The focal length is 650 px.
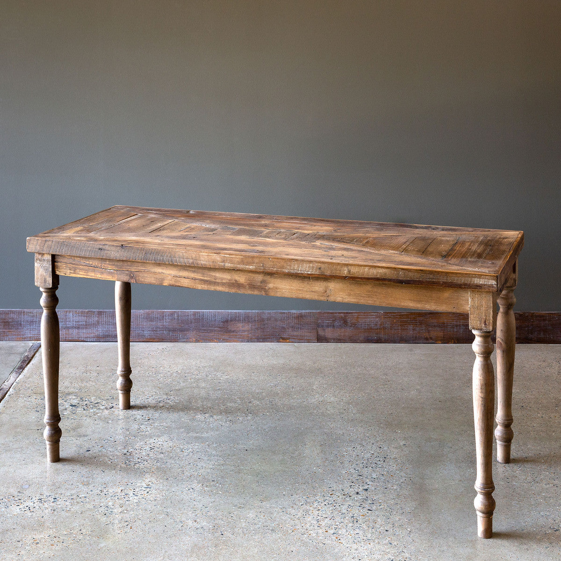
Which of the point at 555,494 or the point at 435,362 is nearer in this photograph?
the point at 555,494

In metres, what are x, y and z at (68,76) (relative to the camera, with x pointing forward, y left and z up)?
(3.52, 1.15, 1.11)

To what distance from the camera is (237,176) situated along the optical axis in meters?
3.60

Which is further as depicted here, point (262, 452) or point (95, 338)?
point (95, 338)

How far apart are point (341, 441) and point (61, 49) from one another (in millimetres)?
2544

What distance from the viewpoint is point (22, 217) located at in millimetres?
3631

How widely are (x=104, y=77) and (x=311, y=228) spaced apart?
1.80 m

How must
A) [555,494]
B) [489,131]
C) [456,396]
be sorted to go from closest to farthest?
[555,494]
[456,396]
[489,131]

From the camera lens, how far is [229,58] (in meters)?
3.47

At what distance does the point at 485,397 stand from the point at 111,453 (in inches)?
54.4

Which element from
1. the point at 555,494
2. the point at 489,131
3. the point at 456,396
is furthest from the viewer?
the point at 489,131

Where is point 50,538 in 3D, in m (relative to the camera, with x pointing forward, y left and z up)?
(1.93, 0.69, -0.77)

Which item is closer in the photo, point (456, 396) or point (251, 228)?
point (251, 228)

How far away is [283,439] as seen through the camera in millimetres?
2523

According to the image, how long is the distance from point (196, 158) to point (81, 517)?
211 centimetres

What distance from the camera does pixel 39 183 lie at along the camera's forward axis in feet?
11.8

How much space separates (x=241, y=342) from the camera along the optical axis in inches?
144

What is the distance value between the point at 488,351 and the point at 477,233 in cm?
62

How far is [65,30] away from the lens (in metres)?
3.47

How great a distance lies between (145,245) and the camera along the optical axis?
2113 mm

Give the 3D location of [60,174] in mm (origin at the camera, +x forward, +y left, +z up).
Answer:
(3604, 1230, 591)

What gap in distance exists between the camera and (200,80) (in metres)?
3.50

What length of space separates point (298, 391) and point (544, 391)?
112 cm
